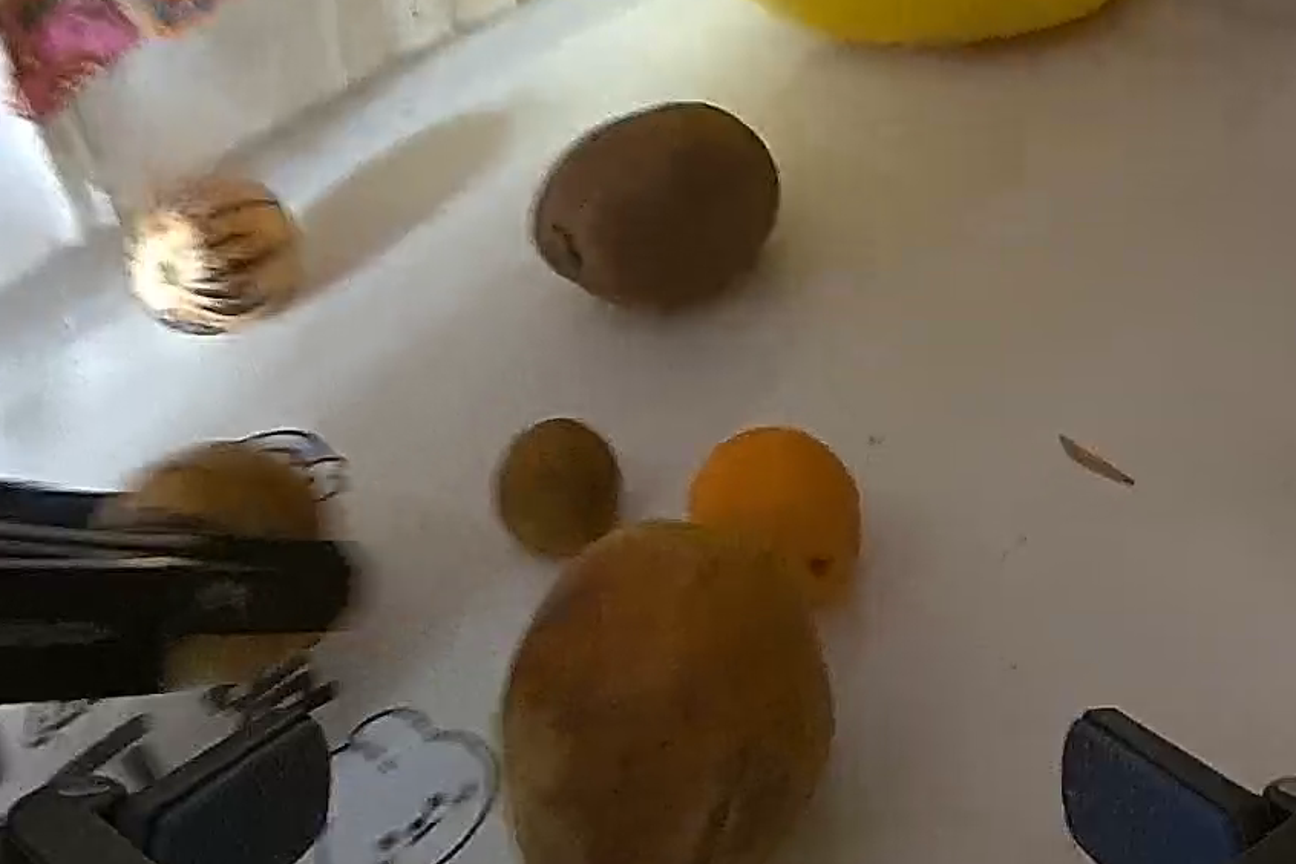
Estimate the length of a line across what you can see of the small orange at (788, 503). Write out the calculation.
True size ≈ 3.3 cm
Opposite edges: (712, 451), (858, 550)
Apparent size = √((858 − 712)² + (550 − 451)²) = 176 px
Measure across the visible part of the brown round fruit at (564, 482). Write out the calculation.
True size ≈ 2.8 cm
Opposite edges: (512, 535), (605, 441)
Apparent size = √((605 − 512)² + (535 − 441)²) = 132 px
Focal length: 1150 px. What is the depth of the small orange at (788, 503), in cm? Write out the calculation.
Distance from the camera = focal length × true size ÷ apparent size = 1150 × 3.3 ÷ 176 = 21.6 cm
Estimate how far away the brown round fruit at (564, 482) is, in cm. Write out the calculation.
Distance from the camera = focal length × true size ÷ apparent size = 1150 × 2.8 ÷ 132 = 24.4 cm
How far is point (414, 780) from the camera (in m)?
0.215
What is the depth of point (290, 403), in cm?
31.2
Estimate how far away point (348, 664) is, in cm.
23.9
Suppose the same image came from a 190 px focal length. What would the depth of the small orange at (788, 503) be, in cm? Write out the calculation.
Distance from the camera = focal length × true size ÷ apparent size = 190 × 3.3 ÷ 176 = 3.6 cm
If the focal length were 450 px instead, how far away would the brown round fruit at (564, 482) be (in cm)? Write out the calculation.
Distance from the camera = focal length × true size ÷ apparent size = 450 × 2.8 ÷ 132 = 9.5 cm
